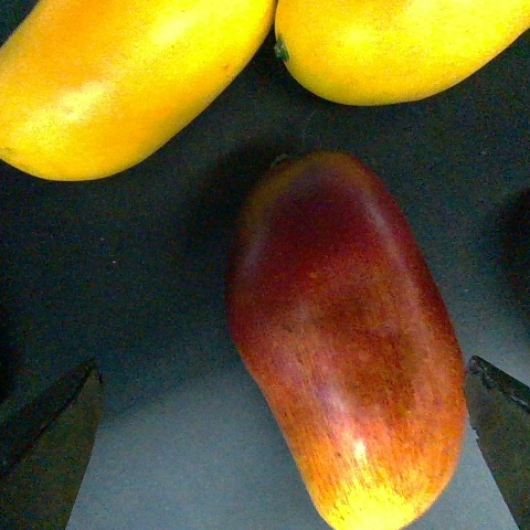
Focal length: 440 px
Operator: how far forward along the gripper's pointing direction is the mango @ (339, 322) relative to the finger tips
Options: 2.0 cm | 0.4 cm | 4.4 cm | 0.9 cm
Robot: 2.0 cm
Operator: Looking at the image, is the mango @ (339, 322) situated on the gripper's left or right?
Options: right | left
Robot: right
